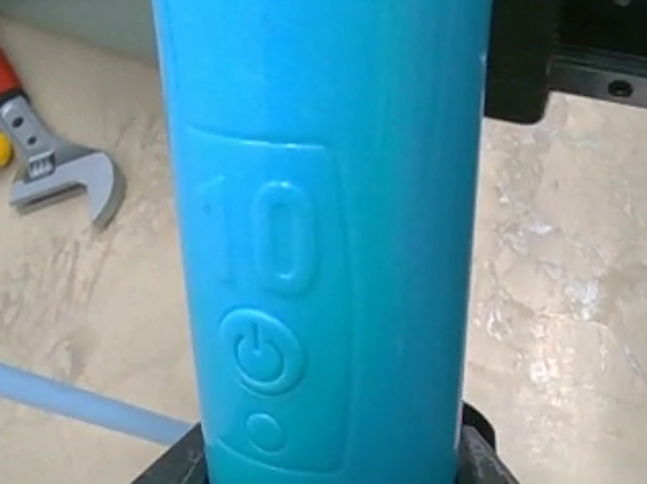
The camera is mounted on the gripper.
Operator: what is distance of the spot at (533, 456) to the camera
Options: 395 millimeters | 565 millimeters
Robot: 395 millimeters
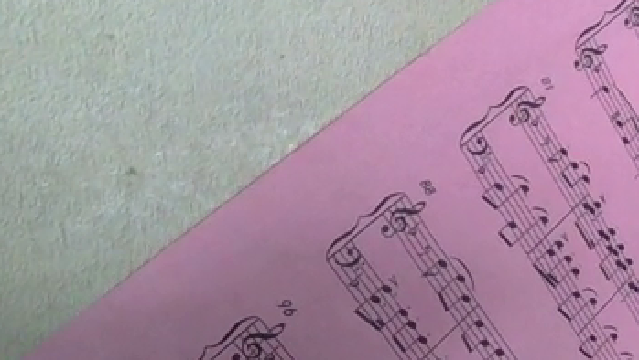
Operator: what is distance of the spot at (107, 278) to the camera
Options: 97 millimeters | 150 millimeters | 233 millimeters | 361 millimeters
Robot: 150 millimeters
